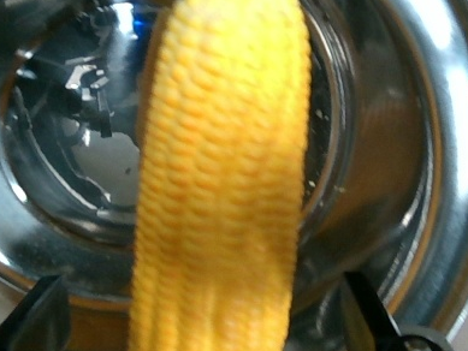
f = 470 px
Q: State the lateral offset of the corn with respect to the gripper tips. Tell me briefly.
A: That's 0.007 meters to the right.
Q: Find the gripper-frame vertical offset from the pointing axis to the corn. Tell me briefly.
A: Just 0.048 meters up.
